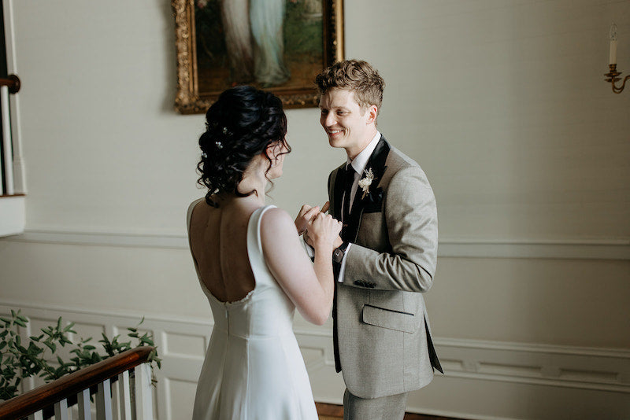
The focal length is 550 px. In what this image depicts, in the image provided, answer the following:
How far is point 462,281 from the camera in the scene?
3.33m

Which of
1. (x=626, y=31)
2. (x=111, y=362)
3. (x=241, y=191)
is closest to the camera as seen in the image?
(x=241, y=191)

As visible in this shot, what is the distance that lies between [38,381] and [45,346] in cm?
31

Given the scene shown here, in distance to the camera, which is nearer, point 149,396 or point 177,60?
point 149,396

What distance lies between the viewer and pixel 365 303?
79.7 inches

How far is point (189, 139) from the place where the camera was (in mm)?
3980

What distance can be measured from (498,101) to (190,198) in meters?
2.18

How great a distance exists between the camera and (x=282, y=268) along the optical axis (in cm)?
157

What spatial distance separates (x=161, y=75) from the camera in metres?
4.04

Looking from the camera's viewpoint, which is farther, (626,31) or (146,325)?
(146,325)

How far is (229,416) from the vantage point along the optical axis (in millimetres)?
1688

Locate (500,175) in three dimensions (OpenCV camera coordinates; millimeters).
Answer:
(1071, -198, 3197)

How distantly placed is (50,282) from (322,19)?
10.0 feet

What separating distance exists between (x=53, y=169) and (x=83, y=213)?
17.6 inches

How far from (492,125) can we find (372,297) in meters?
1.64

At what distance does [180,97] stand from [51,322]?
7.22ft

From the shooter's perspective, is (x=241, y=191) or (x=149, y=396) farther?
(x=149, y=396)

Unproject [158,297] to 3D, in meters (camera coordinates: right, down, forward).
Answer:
(-1.18, 0.66, 4.17)

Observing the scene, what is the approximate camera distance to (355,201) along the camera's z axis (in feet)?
6.72

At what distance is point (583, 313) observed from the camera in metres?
3.11

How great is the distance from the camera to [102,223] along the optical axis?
14.2 feet

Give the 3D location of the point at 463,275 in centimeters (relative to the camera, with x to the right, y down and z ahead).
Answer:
(89, 39, 332)

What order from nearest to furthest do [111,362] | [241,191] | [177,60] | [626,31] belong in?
[241,191] < [111,362] < [626,31] < [177,60]
